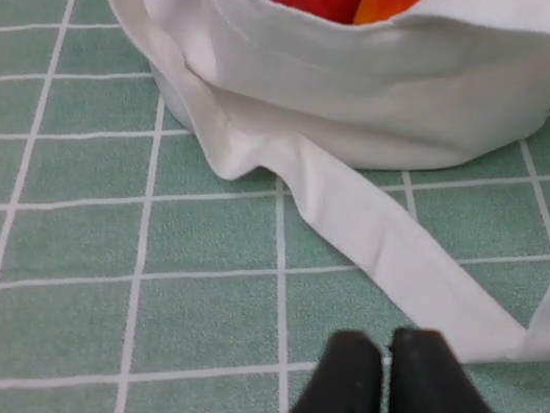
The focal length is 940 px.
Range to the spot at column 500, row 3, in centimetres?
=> 22
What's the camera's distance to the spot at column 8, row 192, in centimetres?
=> 36
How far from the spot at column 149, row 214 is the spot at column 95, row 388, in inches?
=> 3
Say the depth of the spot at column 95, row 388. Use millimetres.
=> 294
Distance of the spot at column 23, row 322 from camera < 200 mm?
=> no
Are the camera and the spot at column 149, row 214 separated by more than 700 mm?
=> no
